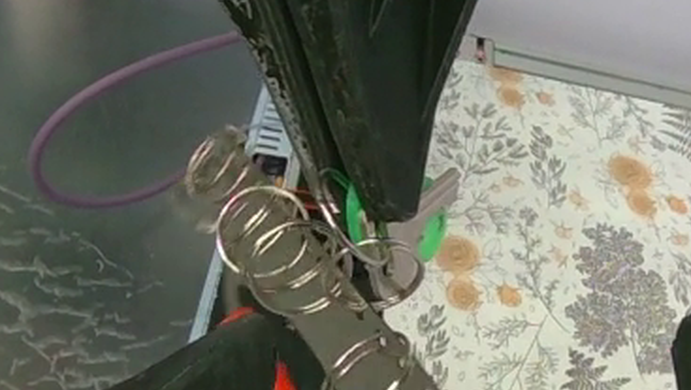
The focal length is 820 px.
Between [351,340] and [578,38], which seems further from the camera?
[578,38]

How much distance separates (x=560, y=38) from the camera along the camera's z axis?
0.927 meters

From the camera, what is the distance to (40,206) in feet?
2.105

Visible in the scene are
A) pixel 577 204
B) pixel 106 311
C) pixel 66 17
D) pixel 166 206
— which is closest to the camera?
pixel 106 311

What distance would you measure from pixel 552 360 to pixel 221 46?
42.2 cm

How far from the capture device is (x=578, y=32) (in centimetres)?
91.7

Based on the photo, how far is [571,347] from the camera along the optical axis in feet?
2.028

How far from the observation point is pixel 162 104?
731 millimetres

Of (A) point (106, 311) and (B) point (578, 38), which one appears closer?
(A) point (106, 311)

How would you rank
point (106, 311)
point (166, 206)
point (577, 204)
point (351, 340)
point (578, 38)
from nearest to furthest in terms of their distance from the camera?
1. point (351, 340)
2. point (106, 311)
3. point (166, 206)
4. point (577, 204)
5. point (578, 38)

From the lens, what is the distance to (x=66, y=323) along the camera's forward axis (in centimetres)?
57.9

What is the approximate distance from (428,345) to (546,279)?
12.7 cm

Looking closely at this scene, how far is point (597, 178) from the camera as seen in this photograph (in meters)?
0.750

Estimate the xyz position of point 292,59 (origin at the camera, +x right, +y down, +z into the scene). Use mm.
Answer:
(-10, -27, 168)

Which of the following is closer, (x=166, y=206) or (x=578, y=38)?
(x=166, y=206)

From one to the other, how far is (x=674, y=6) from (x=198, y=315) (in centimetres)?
62.1

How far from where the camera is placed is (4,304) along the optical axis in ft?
1.912

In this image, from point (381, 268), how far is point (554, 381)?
46.3 centimetres

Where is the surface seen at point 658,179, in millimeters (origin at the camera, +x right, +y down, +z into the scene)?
(305, -15, 760)

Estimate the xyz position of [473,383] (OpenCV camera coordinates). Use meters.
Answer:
(0.094, 0.138, 0.586)

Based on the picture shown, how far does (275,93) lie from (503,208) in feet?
1.829

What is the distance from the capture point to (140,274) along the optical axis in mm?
613

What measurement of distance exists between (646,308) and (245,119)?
0.381 m
